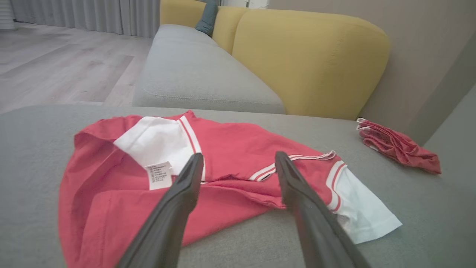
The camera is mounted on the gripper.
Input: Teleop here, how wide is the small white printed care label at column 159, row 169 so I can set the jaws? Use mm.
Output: The small white printed care label at column 159, row 169: about 27 mm.
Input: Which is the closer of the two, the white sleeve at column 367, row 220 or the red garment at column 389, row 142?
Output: It's the white sleeve.
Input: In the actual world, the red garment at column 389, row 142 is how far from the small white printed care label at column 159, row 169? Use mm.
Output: 489 mm
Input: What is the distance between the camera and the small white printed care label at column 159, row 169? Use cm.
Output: The small white printed care label at column 159, row 169 sits about 22.3 cm away.
